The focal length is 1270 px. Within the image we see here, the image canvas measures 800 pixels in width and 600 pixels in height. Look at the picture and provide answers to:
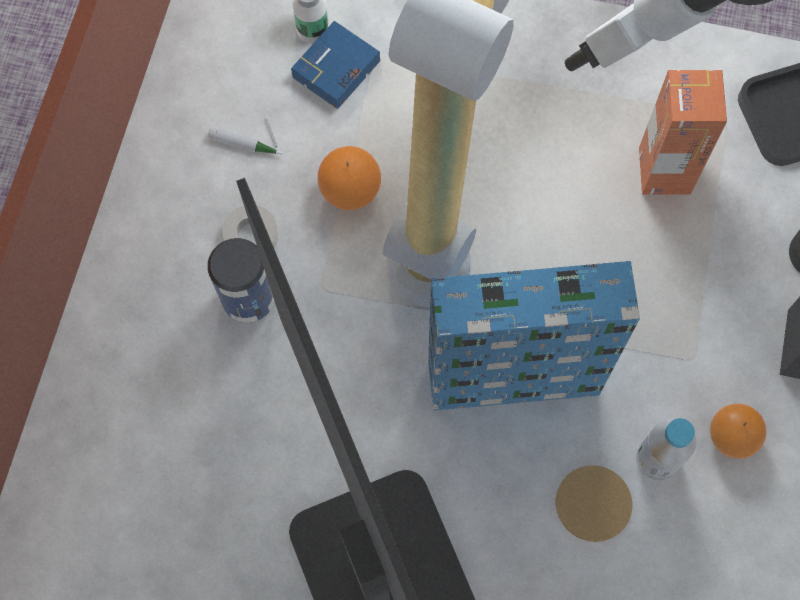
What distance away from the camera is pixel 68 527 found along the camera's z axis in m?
1.484

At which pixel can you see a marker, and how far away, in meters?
(240, 141), 1.629 meters

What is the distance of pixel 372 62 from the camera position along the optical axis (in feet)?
5.439

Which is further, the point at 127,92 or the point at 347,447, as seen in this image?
the point at 127,92

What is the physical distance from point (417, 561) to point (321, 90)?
61.1cm

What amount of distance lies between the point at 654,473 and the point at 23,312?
745mm

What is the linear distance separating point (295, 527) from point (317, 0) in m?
0.661

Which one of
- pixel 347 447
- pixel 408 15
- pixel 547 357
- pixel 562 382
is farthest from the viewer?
pixel 562 382

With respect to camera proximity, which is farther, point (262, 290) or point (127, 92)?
point (127, 92)

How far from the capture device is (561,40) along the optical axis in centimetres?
168.9

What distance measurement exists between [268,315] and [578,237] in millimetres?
399

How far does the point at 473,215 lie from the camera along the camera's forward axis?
5.270 ft

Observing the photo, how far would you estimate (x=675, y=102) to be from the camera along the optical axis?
143.1cm

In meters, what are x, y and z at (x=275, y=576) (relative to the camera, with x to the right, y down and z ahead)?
(-0.143, 0.318, 1.463)

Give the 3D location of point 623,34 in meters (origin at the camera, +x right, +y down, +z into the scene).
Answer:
(0.200, -0.237, 1.136)

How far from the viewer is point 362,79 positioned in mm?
1665

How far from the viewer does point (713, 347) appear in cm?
154.7

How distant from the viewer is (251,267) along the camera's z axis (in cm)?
145.7
